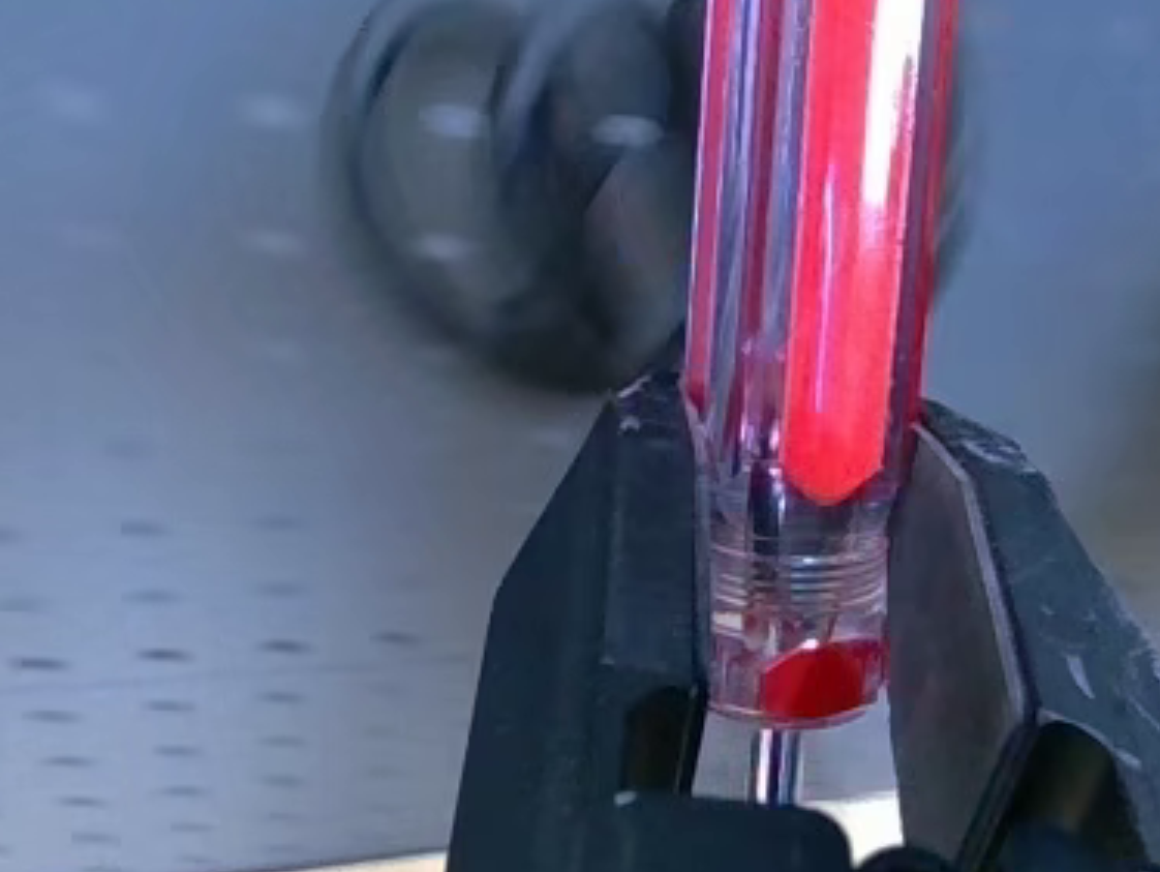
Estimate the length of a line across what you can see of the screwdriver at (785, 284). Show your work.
Physical size ≈ 2.2 cm
Opposite edges: (692, 278), (927, 295)
Size in pixels = sqrt((927 - 692)^2 + (295 - 278)^2) = 236 px
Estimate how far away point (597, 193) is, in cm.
15.2
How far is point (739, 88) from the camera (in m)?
0.11
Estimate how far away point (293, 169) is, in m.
0.17
